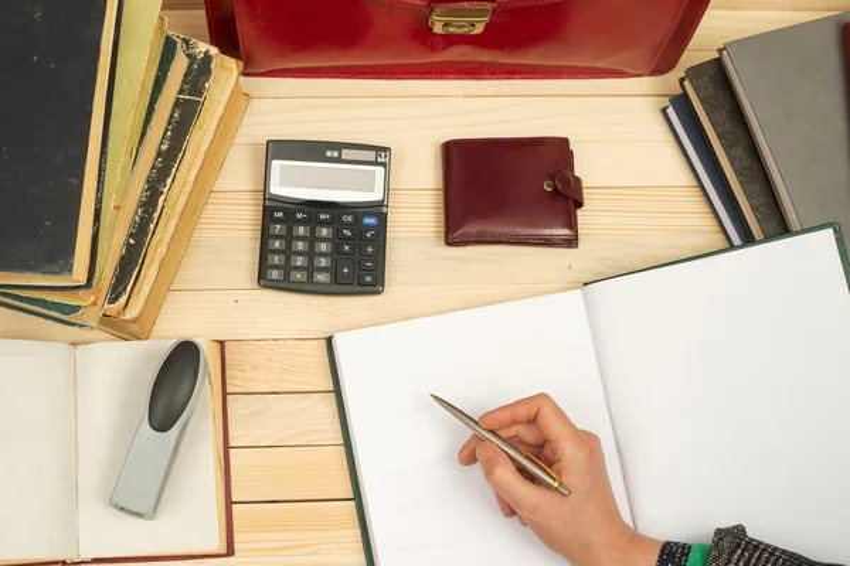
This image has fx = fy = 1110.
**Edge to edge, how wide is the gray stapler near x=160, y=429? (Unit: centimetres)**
Roughly 3.8 centimetres.

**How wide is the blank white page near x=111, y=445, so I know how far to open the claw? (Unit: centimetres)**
12.4 centimetres

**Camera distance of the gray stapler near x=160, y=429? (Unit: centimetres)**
Estimated at 97.2 centimetres.

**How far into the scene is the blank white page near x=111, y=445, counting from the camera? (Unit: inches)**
39.4 inches.

